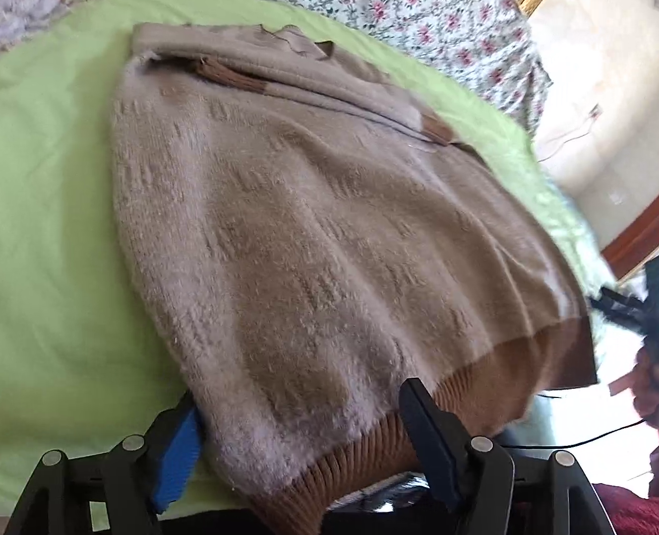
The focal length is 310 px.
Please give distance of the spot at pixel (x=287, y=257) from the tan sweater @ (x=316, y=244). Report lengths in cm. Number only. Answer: 1.5
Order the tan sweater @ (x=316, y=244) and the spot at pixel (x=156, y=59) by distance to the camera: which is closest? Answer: tan sweater @ (x=316, y=244)
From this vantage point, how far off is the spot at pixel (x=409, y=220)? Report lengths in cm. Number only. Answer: 18.4
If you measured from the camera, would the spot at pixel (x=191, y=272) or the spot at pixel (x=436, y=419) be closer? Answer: spot at pixel (x=436, y=419)
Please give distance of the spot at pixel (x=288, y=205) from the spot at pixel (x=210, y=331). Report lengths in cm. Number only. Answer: 6.7
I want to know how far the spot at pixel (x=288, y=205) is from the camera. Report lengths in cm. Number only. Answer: 13.6
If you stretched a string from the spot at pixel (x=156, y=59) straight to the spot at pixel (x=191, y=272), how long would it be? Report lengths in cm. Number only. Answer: 24.2
